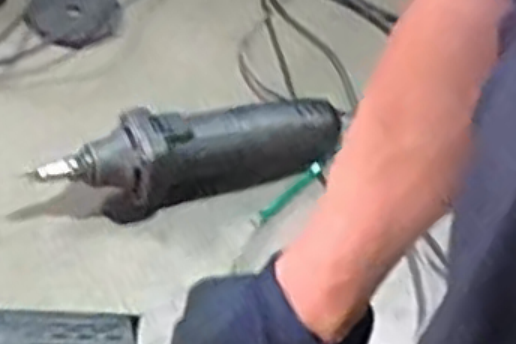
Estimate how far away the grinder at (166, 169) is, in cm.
77.8
